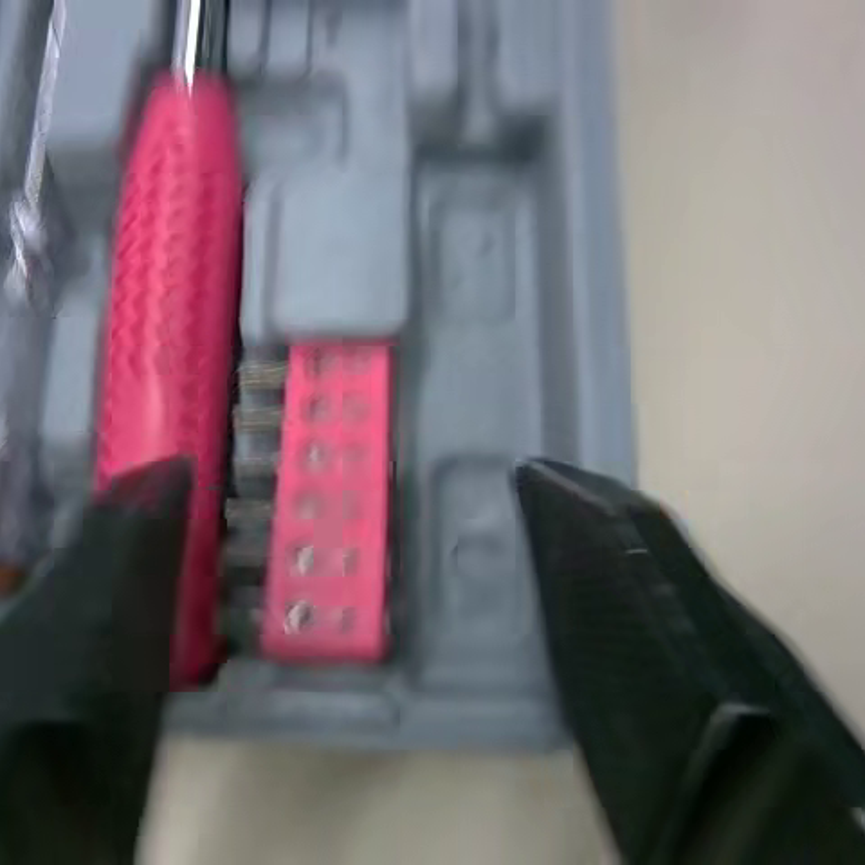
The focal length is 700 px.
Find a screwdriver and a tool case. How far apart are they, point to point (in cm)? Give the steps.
Screwdriver: at (172, 314), depth ≈ 11.3 cm
Tool case: at (427, 139), depth ≈ 12.6 cm
Offset in the image plane ≈ 5.5 cm
Depth offset = 12.6 − 11.3 = 1.3 cm
Distance = √(offset in the image plane² + depth offset²) = √(5.5² + 1.3²) = 5.7 cm
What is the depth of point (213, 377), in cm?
11.3
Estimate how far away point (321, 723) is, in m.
0.095
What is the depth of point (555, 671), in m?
0.092
